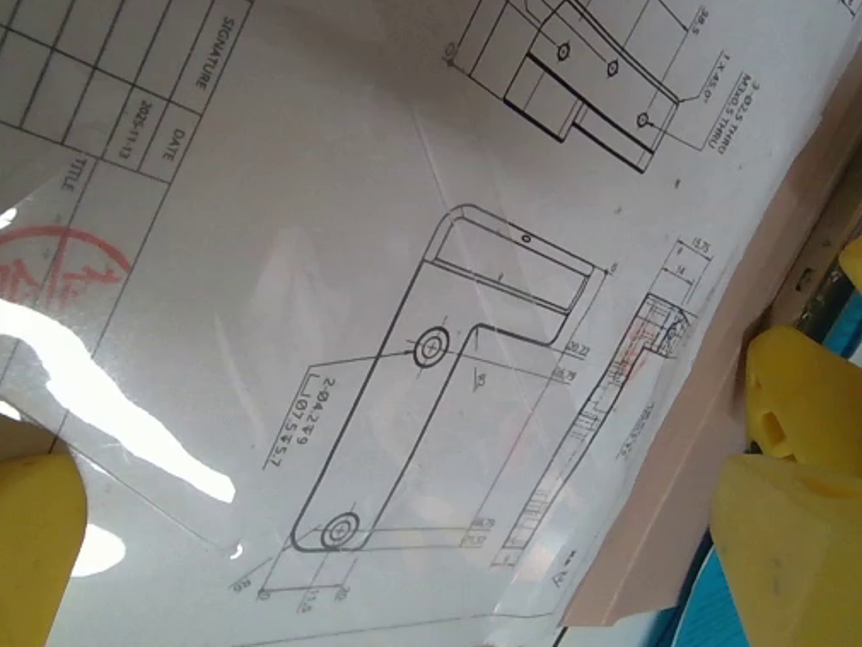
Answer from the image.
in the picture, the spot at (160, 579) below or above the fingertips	below
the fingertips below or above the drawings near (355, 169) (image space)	below
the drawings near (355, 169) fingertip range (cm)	4.5
